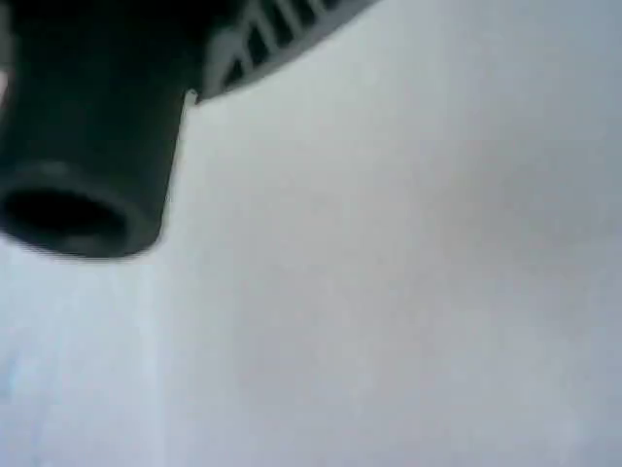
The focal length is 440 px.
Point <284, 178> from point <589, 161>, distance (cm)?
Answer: 14
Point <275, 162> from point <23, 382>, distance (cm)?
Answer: 18
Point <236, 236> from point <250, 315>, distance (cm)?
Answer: 4
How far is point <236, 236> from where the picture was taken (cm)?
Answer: 22
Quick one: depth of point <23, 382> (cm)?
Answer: 23
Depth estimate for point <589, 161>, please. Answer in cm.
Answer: 20
